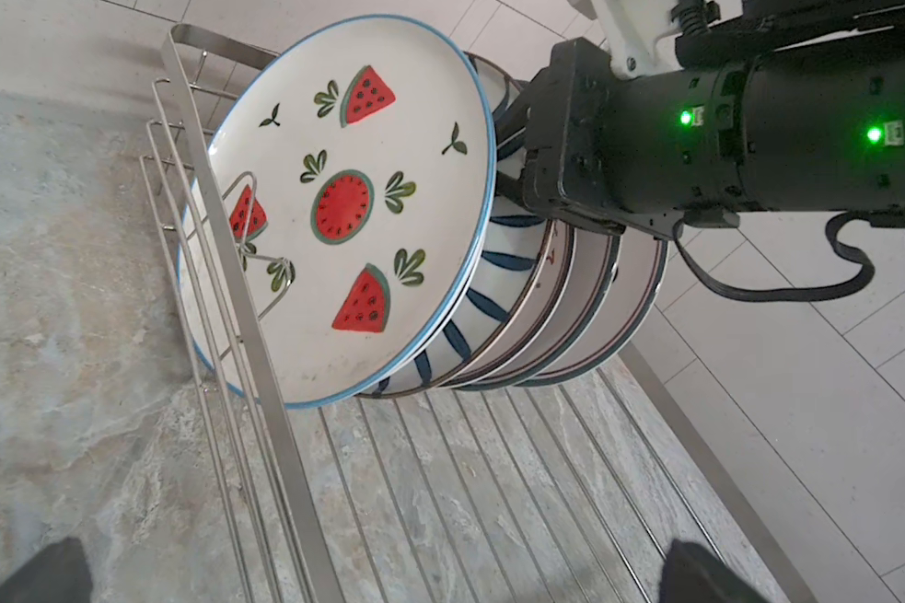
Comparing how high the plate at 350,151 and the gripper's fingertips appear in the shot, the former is higher.
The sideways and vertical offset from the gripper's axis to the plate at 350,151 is 0.9 centimeters to the left and 3.4 centimeters down.
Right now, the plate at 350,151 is 26.2 centimeters from the gripper tips.
